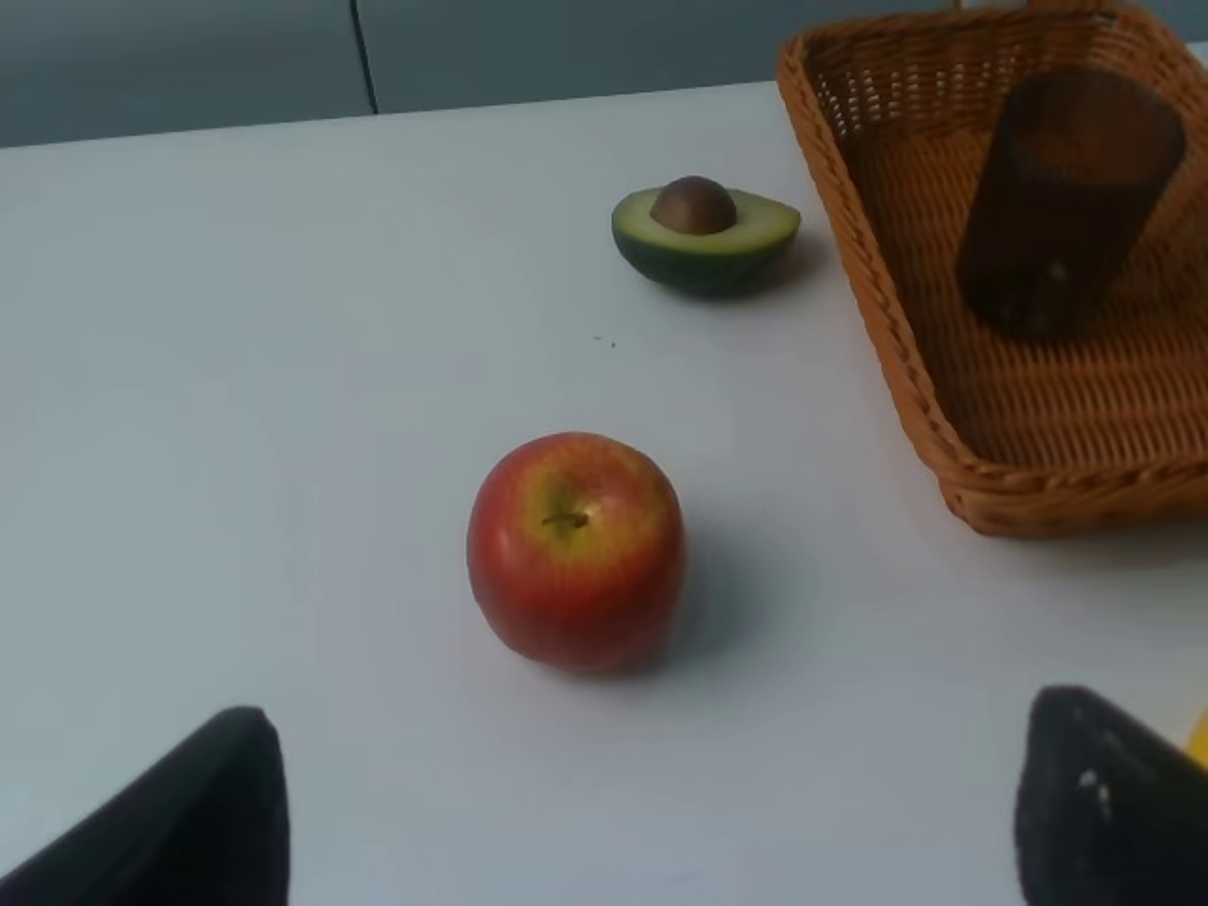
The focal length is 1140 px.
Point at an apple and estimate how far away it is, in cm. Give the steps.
Location: (576, 546)
Endpoints: (575, 433), (575, 672)
Size in pixels = 672 - 433 = 239 px
Actual size ≈ 8.4 cm
Depth = focal length · actual size / size in pixels = 1140 · 8.4 / 239 = 40.1 cm
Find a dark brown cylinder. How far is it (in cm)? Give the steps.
Location: (1057, 199)
Endpoints: (986, 160), (1133, 244)
Size in pixels = √((1133 - 986)² + (244 - 160)²) = 169 px
Actual size ≈ 6.5 cm
Depth = focal length · actual size / size in pixels = 1140 · 6.5 / 169 = 43.8 cm
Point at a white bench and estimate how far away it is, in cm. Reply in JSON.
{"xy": [246, 378], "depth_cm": 50.1}
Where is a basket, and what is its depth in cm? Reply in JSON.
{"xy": [905, 359], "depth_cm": 42.7}
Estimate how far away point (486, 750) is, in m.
0.40
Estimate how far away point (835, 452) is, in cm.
48.4
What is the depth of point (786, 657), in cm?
42.6
